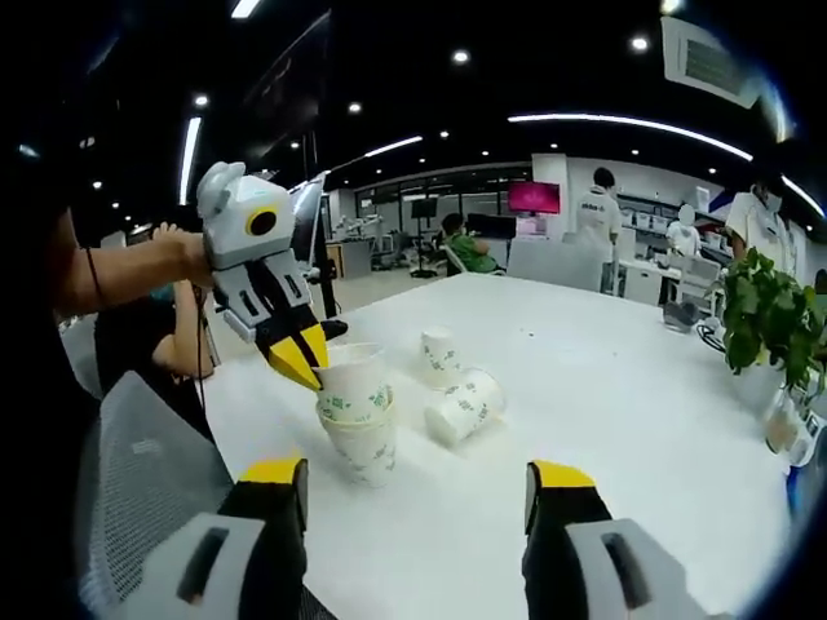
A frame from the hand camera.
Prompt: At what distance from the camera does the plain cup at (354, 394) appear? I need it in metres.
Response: 0.205m

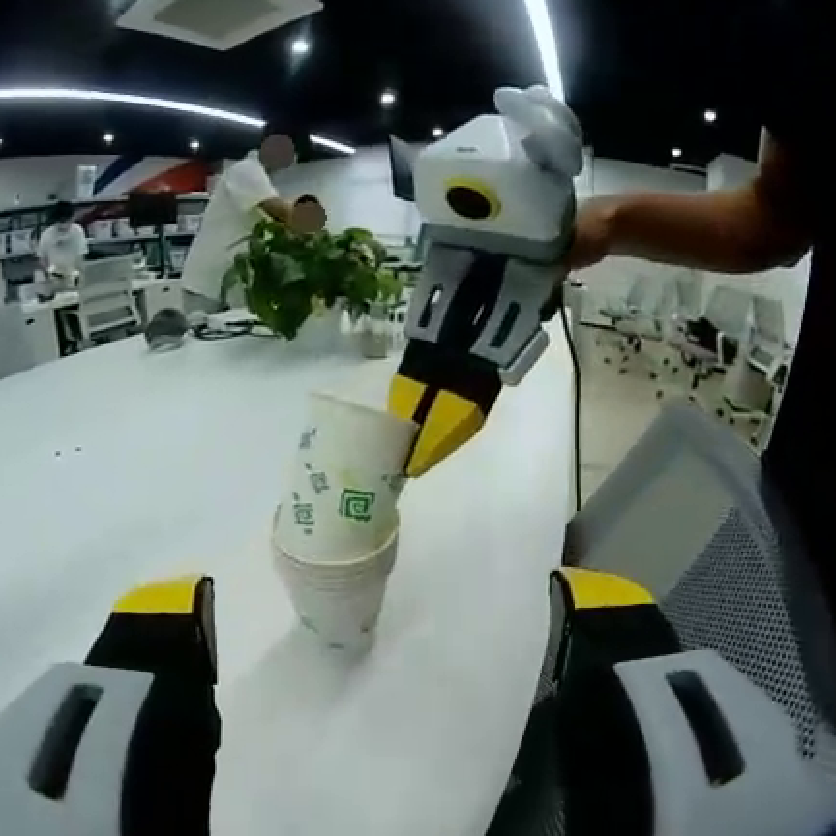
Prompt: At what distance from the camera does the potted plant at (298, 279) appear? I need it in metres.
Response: 0.784m

